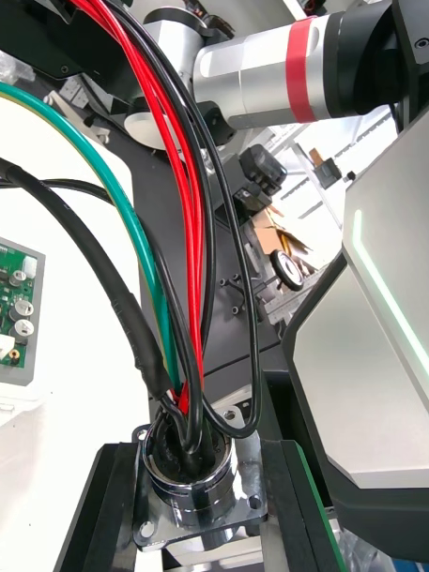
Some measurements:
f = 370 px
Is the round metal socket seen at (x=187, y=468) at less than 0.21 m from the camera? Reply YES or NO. YES.
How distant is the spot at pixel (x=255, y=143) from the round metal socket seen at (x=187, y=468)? Approximately 3.077 m.
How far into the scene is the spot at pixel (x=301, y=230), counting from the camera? Approximately 3.400 m.
